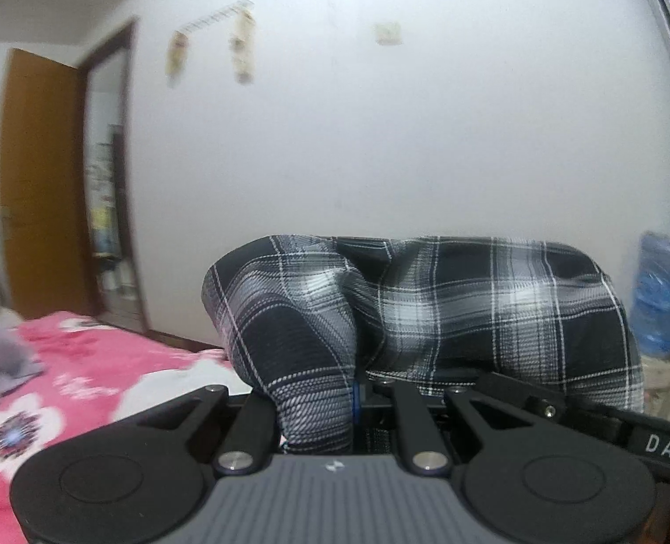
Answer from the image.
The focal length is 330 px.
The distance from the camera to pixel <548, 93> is 835 millimeters.
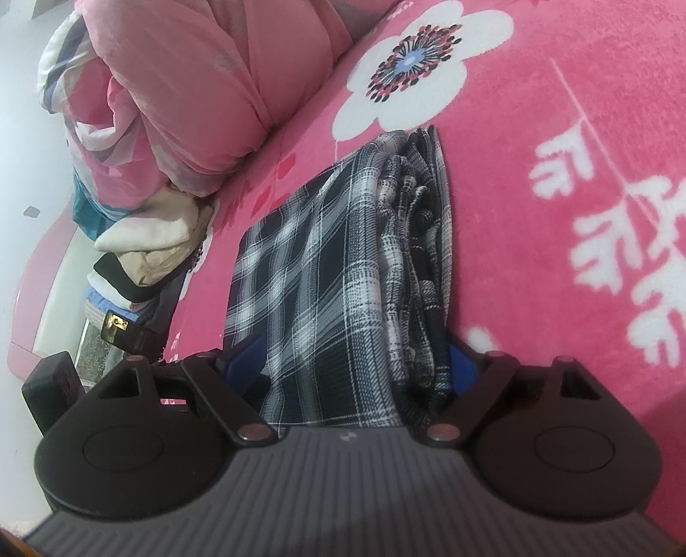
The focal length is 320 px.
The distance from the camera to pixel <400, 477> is 46 millimeters.
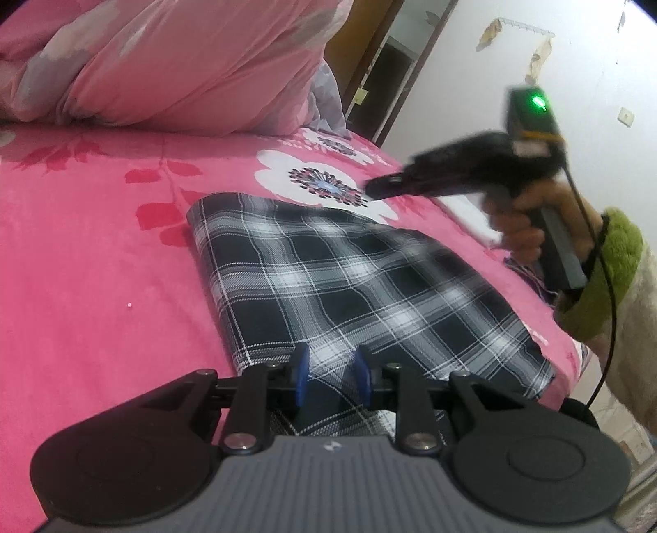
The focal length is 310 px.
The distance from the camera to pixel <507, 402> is 72 millimeters.
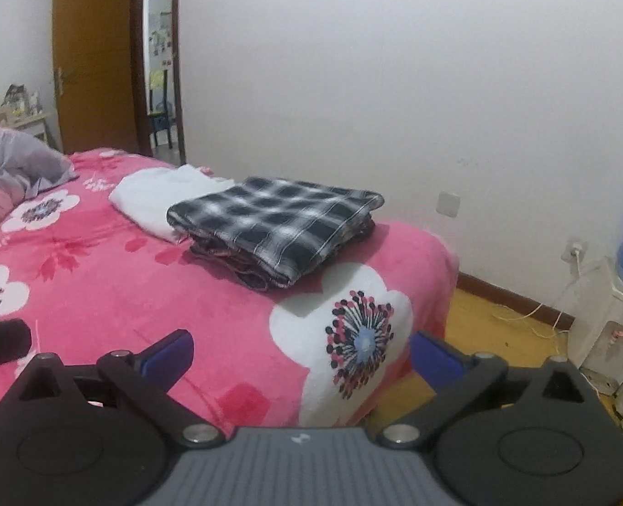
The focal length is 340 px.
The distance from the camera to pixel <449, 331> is 1086 millimeters.
